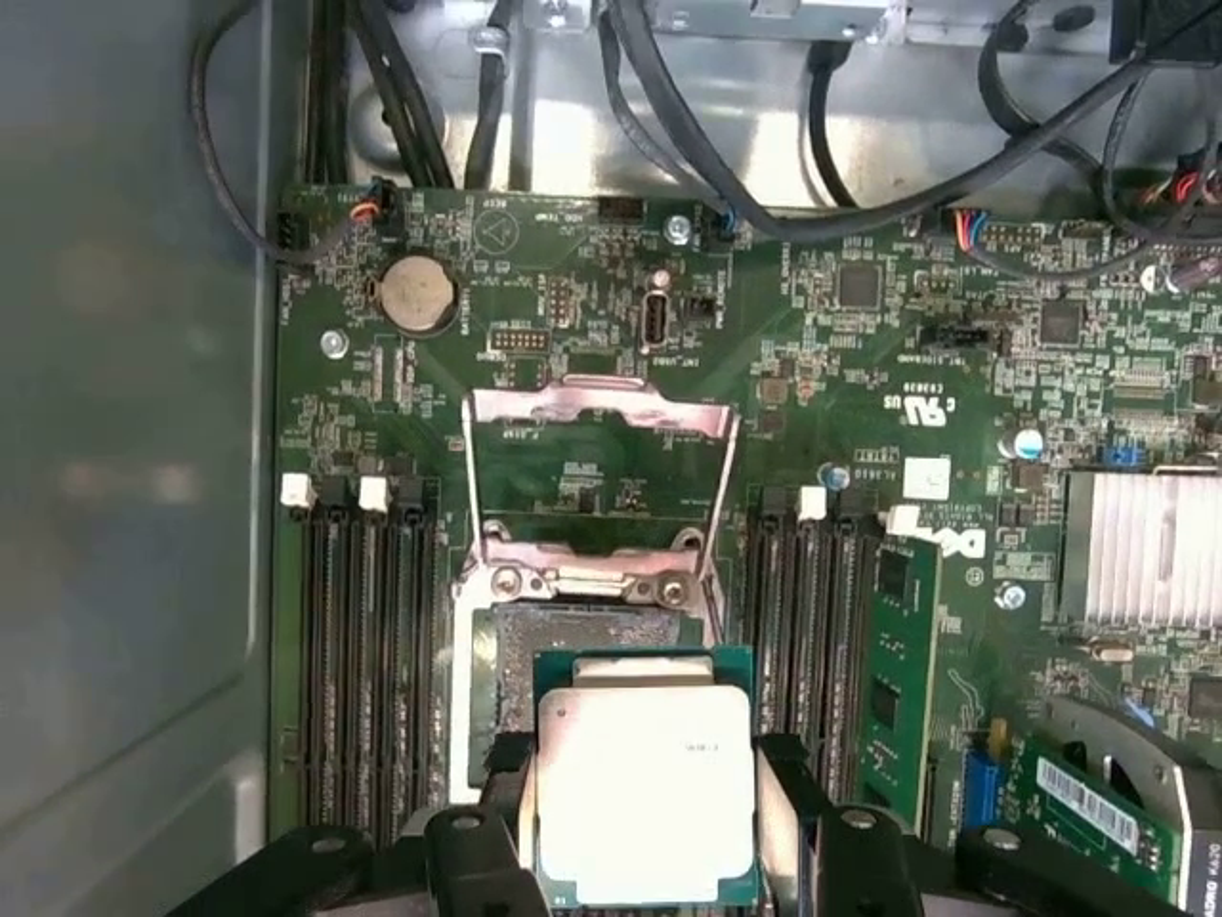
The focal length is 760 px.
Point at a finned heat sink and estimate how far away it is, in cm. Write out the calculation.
Location: (1146, 545)
Opposite edges: (1141, 625), (1143, 476)
Size in pixels = sqrt((1143 - 1141)**2 + (625 - 476)**2) = 149 px
Actual size ~ 4.1 cm
Depth = focal length * actual size / size in pixels = 760 * 4.1 / 149 = 20.9 cm
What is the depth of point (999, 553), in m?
0.216
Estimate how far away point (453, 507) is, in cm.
21.4
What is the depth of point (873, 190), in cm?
22.3
